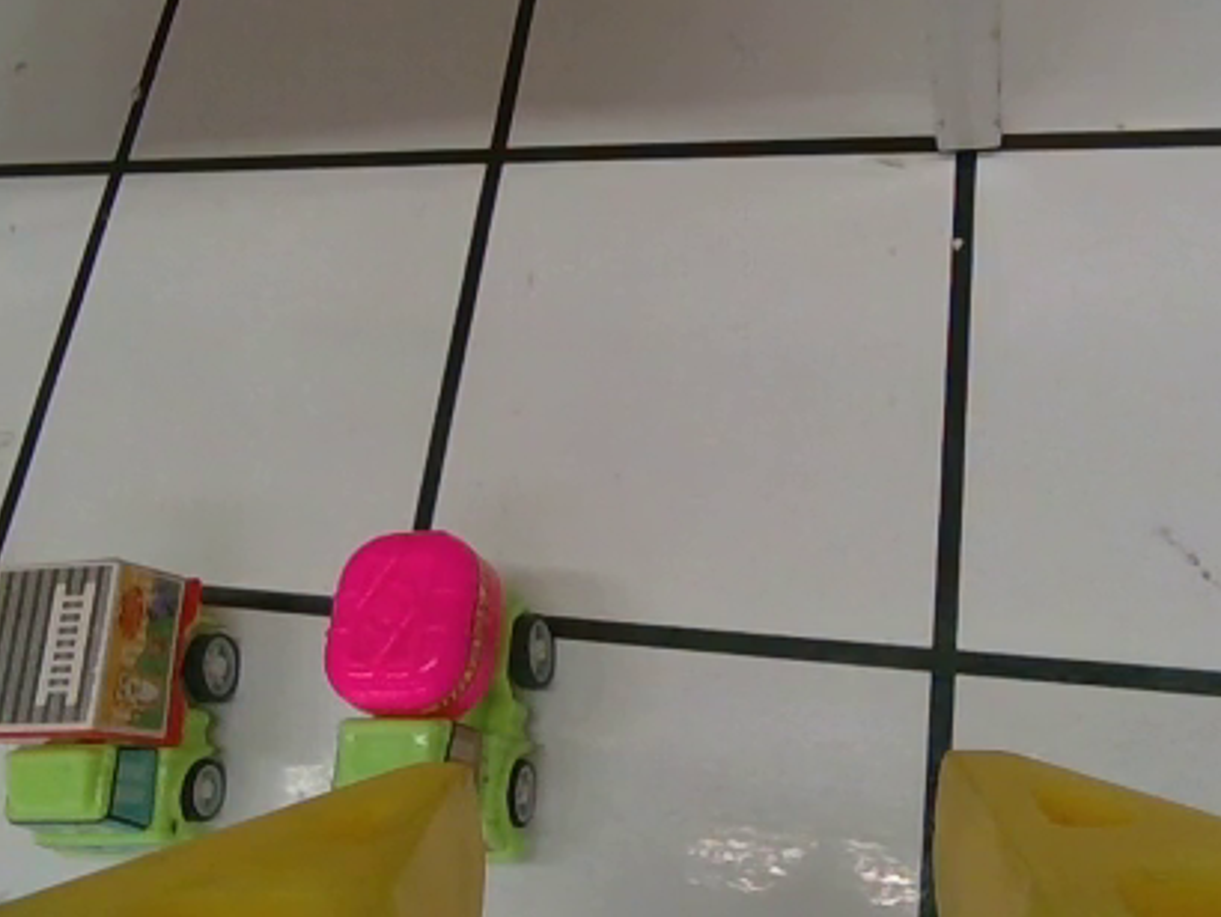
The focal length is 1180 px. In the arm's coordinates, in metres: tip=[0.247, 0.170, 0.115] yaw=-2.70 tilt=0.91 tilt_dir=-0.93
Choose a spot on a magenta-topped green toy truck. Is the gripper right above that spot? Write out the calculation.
Magenta-topped green toy truck: at (436, 656)
Going straight down, the gripper lands at: (867, 867)
Gap right in the picture ≈ -0.060 m
Gap up in the picture ≈ 0.030 m
Picture right, in the arm's axes = (cos(yaw), sin(yaw)) = (cos(-2.70), sin(-2.70)) = (-0.904, -0.427)
Picture up, in the arm's axes = (-sin(yaw), cos(yaw)) = (0.427, -0.904)
Move = gap right × picture right + gap up × picture up = -0.060 × (-0.904, -0.427) + 0.030 × (0.427, -0.904) = (0.067, -0.002) m
Goal = tip + move = (0.247, 0.170) + (0.067, -0.002) = (0.314, 0.168) m
Distance to move = √(0.067² + (-0.002)²) = 0.067 m
Lined up (within 0.02 m)? 0.067 ≥ 0.02, so no
